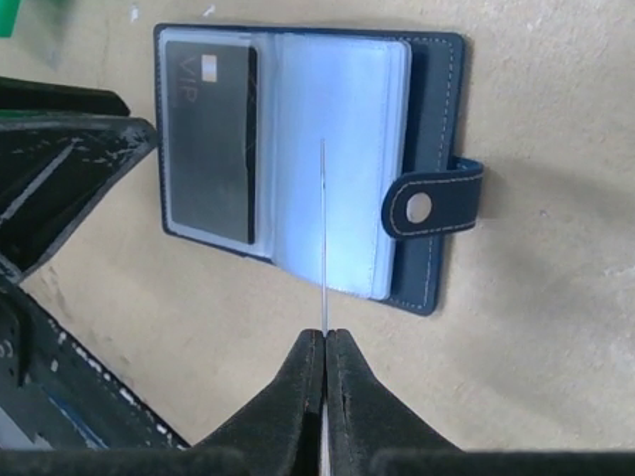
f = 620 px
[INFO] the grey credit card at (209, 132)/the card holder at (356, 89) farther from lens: grey credit card
